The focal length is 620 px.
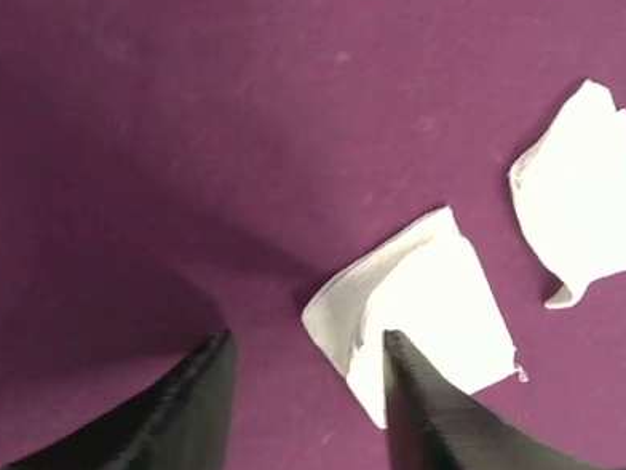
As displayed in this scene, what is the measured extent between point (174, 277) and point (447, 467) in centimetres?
8.1

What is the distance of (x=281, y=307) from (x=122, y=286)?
0.04 metres

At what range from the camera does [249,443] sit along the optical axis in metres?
0.17

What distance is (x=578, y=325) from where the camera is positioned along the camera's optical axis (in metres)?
0.22

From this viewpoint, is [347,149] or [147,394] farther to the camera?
[347,149]

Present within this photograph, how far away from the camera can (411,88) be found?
13.9cm

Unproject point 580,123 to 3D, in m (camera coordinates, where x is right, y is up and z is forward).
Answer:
(0.074, 0.031, 0.168)

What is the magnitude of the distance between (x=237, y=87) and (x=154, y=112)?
17 mm

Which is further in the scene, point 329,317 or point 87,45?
point 329,317

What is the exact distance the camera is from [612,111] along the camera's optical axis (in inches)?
6.82

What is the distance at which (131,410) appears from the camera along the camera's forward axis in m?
0.10

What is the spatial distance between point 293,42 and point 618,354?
0.662ft

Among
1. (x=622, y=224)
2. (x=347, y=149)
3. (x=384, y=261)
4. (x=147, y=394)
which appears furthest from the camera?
(x=622, y=224)

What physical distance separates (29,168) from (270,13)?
52 millimetres

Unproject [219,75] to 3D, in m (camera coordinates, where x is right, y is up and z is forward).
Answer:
(-0.018, 0.030, 0.119)

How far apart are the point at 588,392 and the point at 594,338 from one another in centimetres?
3.4

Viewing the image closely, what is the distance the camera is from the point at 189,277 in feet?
0.46

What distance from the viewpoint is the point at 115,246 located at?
128mm

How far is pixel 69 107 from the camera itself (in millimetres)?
111

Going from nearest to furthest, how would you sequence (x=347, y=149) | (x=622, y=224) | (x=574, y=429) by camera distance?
(x=347, y=149) < (x=622, y=224) < (x=574, y=429)

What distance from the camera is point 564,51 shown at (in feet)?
0.51

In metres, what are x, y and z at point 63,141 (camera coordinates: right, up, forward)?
(-0.045, 0.017, 0.113)

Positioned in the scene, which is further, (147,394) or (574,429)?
(574,429)
